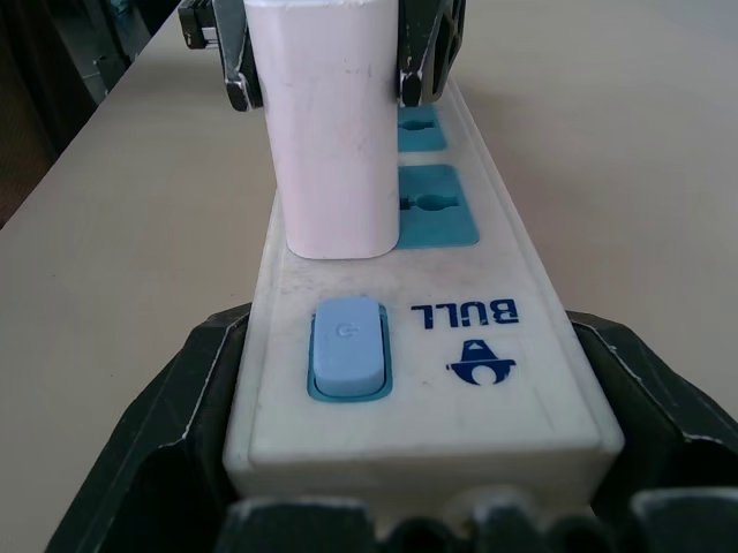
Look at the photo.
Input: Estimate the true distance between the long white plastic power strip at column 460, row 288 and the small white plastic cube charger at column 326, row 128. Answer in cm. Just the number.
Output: 3.7
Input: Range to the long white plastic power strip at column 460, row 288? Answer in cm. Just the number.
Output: 8.5
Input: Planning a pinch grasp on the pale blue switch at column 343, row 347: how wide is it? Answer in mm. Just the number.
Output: 12
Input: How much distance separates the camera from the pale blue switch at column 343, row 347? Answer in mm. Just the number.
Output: 71
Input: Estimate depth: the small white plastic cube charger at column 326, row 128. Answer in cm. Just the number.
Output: 7.5
